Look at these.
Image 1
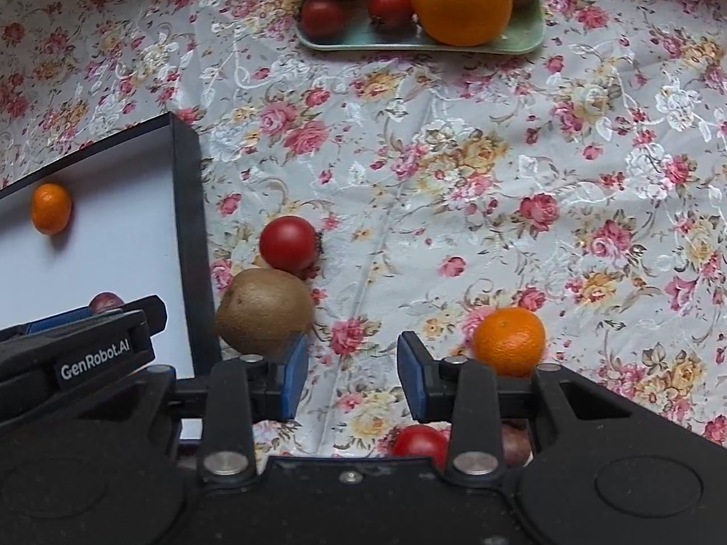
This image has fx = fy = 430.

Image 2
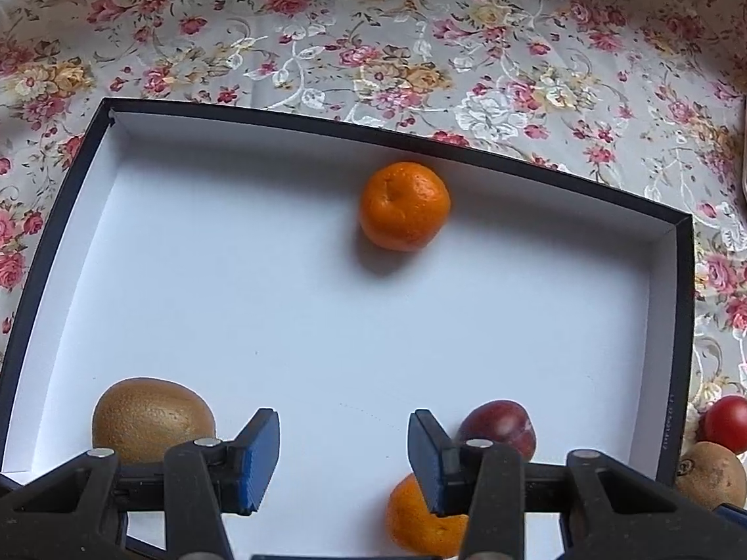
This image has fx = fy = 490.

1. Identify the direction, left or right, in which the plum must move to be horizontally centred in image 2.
left
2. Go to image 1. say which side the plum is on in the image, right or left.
right
